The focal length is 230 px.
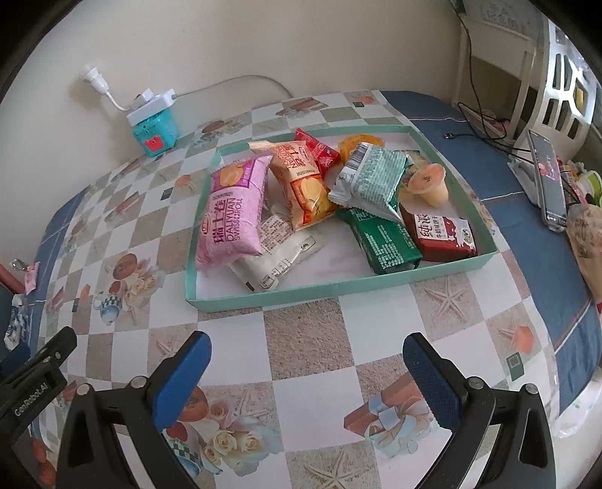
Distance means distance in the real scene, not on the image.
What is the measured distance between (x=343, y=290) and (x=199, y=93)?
50.4 centimetres

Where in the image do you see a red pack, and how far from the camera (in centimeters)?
(444,234), 18.3 centimeters

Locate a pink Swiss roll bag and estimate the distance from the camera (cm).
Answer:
[231,214], 16.2 cm

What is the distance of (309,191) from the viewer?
19.4cm

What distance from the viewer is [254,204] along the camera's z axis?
173 millimetres

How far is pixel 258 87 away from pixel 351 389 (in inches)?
21.82

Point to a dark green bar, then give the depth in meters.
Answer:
[383,240], 0.187 meters

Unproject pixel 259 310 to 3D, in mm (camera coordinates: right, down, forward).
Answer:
(-40, 41, 199)

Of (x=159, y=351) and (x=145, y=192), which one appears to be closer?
(x=159, y=351)

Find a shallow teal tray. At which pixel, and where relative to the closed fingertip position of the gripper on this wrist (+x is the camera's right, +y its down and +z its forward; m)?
[320, 291], offset (0.011, -0.015, 0.052)

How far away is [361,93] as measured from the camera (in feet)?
1.286

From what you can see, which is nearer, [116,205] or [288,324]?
[288,324]

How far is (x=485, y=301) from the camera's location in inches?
6.80

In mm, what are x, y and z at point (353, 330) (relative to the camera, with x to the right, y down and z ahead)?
(40, 54, 181)

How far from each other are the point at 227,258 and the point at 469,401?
0.560 feet

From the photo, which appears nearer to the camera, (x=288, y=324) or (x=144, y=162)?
(x=288, y=324)

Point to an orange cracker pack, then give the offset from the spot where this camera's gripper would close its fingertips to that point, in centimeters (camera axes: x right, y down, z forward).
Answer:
[304,187], offset (-0.1, -10.3, 6.4)

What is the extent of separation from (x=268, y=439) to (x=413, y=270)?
6.92 inches

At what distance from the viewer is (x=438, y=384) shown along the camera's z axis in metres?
0.067

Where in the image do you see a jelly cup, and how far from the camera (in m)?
[429, 184], 0.201 m

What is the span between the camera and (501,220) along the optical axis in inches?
8.42

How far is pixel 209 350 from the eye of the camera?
10.0 centimetres

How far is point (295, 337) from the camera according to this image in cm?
18.4
